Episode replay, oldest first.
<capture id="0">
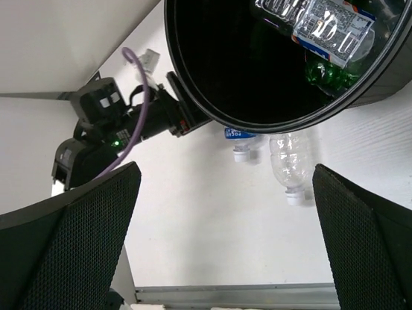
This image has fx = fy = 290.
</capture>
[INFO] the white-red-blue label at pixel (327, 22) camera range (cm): 32
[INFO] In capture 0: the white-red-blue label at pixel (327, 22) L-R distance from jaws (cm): right 10
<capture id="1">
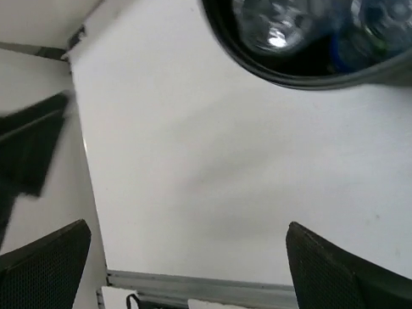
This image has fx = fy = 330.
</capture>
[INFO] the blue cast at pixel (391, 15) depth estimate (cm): 30
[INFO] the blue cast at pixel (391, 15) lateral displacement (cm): right 18
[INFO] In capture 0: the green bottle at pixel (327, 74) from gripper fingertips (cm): 31
